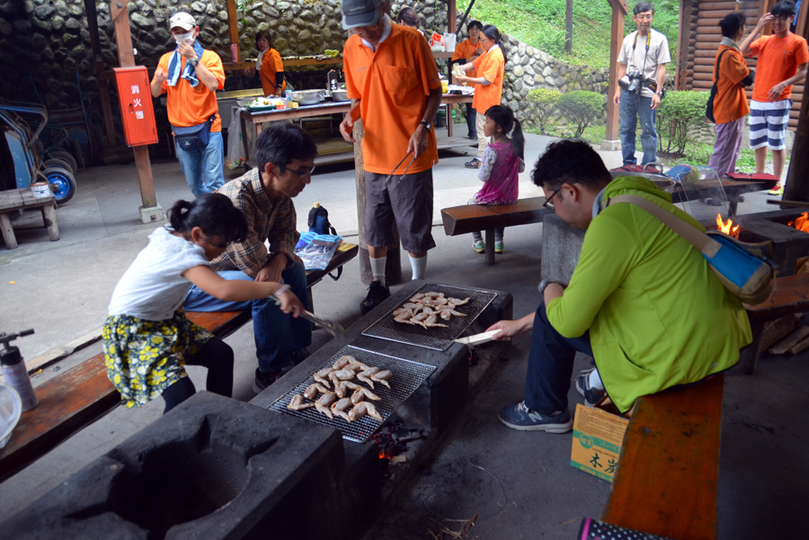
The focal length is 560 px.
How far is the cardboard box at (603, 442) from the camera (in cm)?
271.5
